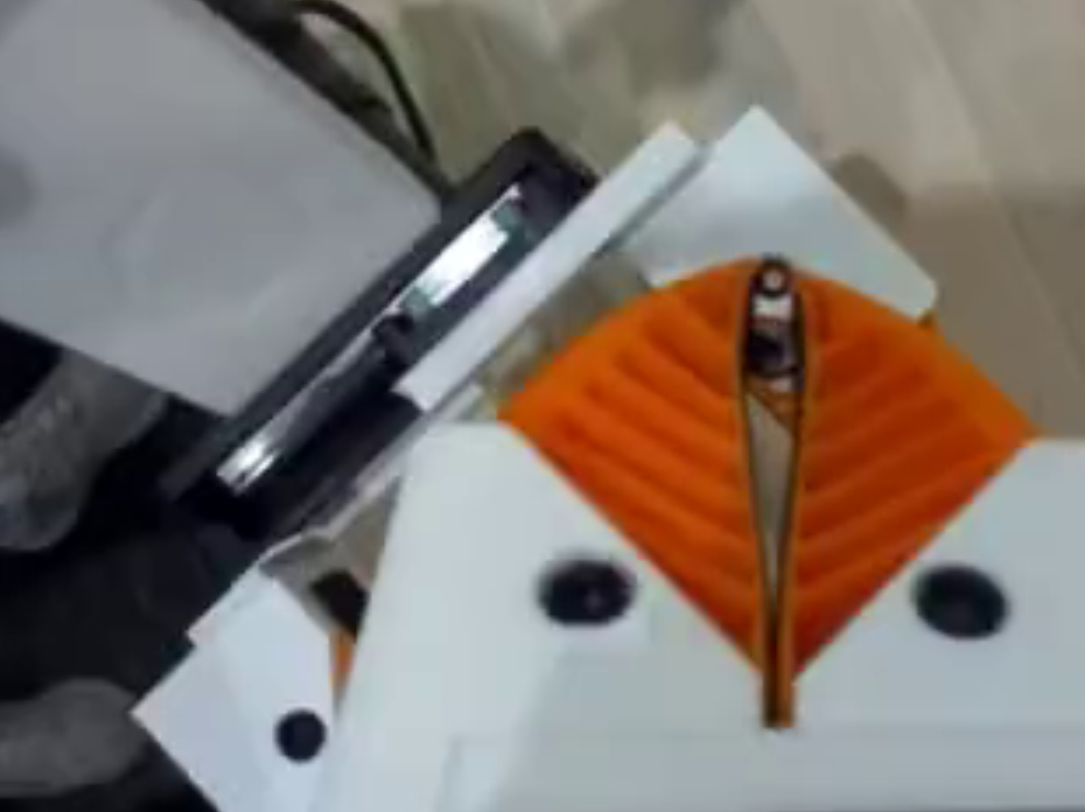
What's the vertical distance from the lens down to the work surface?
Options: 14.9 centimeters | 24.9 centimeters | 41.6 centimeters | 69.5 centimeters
41.6 centimeters
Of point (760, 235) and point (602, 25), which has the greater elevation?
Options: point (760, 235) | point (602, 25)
point (760, 235)
